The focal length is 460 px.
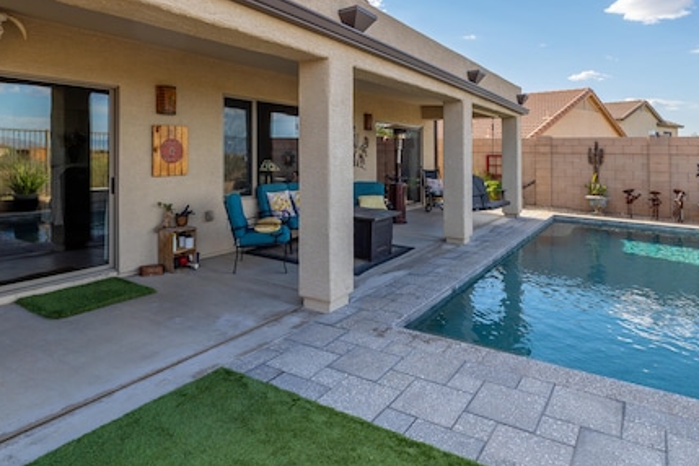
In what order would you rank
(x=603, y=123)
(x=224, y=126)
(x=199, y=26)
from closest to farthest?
(x=199, y=26) → (x=224, y=126) → (x=603, y=123)

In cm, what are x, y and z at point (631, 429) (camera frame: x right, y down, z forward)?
(182, 125, 298)

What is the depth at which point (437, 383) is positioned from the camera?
361cm

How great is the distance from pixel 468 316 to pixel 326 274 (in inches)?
75.6

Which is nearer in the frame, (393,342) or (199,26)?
(199,26)

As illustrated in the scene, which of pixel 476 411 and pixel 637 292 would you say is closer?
pixel 476 411

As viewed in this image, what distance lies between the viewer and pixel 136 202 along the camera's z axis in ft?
21.6

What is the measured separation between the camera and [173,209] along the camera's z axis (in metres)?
7.09

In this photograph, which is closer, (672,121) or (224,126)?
(224,126)

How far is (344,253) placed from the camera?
5.33m

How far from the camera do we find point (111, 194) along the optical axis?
21.1 feet

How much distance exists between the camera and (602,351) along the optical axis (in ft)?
15.3

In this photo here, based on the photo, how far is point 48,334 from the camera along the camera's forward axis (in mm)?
4541

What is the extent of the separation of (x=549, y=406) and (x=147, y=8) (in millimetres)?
3975

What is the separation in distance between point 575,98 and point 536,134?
16.1ft

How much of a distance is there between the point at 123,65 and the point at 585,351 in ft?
21.9

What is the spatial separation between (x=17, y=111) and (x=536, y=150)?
43.9 feet

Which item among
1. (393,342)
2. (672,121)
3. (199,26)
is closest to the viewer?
(199,26)

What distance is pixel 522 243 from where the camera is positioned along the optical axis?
973 centimetres

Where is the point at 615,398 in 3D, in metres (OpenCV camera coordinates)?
(1.93, 1.19, 3.35)

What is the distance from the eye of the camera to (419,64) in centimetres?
654

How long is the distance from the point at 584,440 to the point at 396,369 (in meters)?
1.45

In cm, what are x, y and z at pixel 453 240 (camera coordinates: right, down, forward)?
(208, 12, 903)
